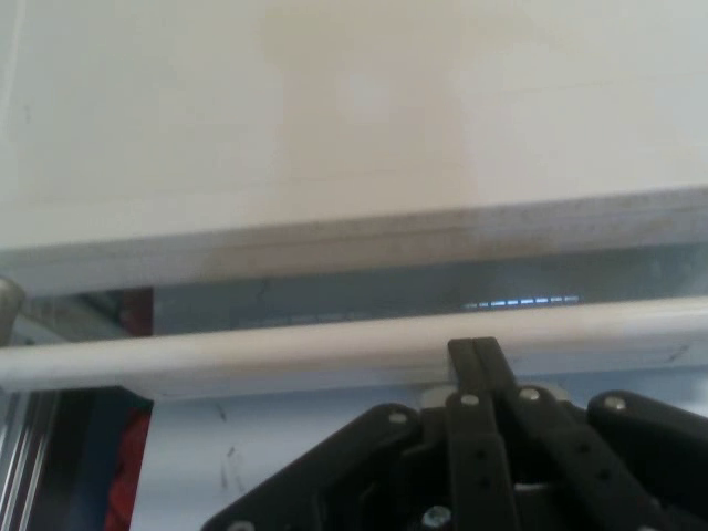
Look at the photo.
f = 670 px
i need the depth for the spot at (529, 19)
12.5 inches
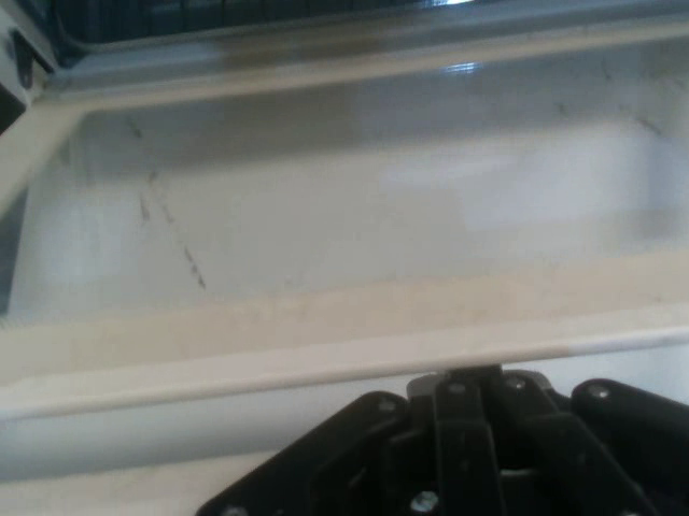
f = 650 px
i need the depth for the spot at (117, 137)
15.1 inches
